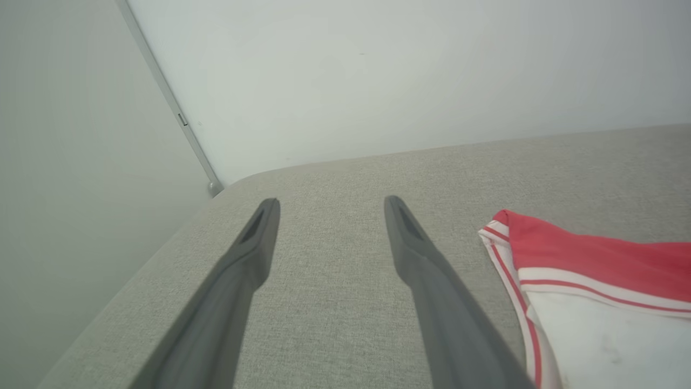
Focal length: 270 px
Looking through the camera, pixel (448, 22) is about 53 centimetres away.
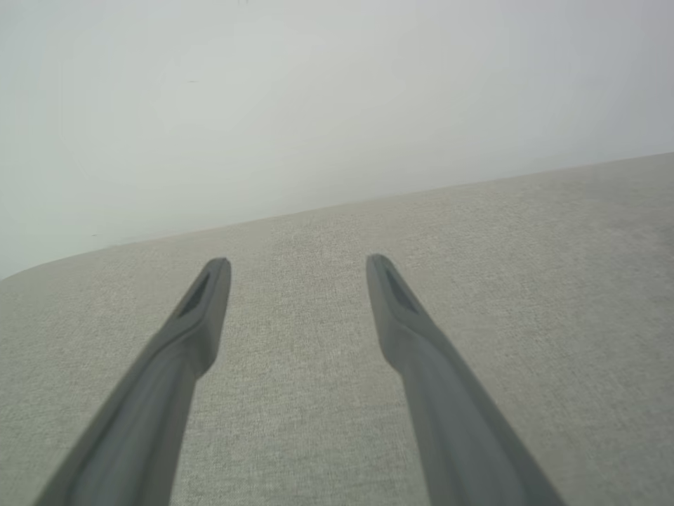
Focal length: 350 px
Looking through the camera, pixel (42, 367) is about 25 centimetres away.
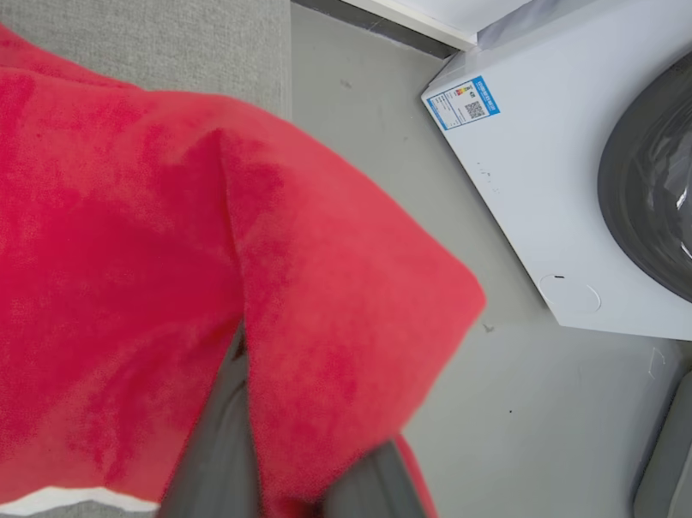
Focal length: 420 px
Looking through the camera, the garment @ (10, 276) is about 11 centimetres away.
